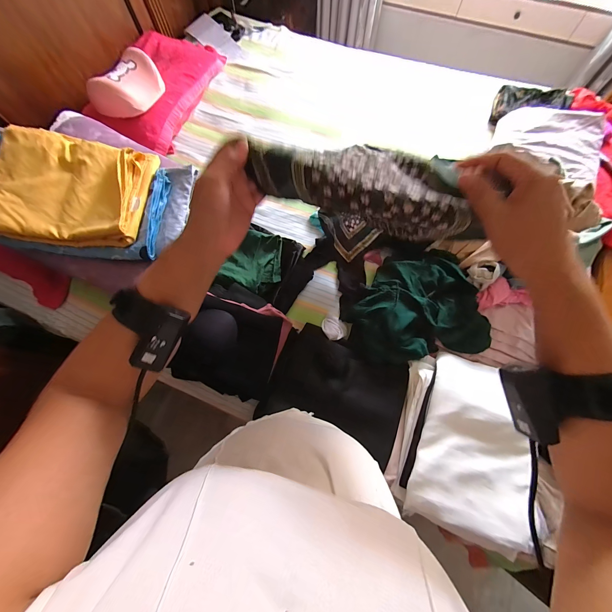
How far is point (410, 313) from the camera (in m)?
0.726
